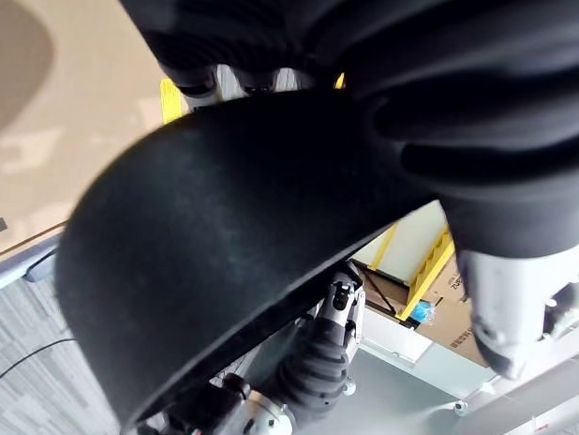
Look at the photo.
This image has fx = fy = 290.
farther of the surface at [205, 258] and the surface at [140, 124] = surface at [140, 124]
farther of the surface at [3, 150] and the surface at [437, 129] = surface at [3, 150]
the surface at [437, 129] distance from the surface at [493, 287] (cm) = 5.5
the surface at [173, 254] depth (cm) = 7.7
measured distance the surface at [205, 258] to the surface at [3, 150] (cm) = 27.5
